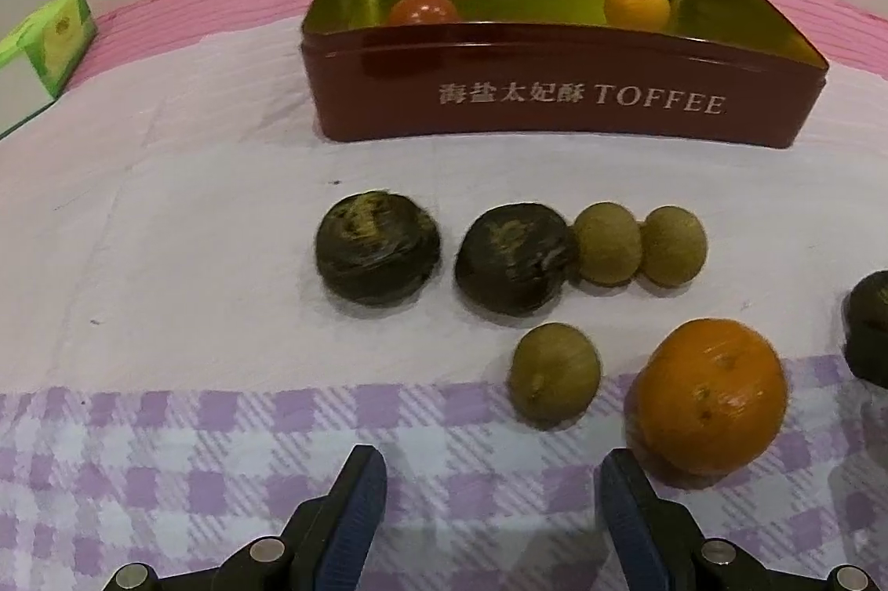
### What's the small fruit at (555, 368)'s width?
It measures about 0.9 in.

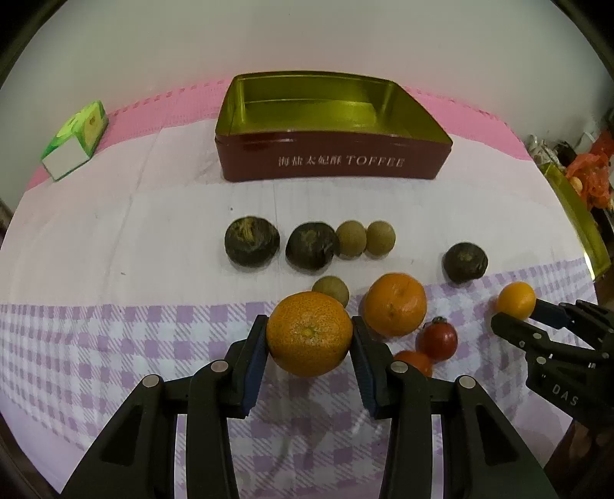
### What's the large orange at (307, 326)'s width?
It measures about 1.5 in.

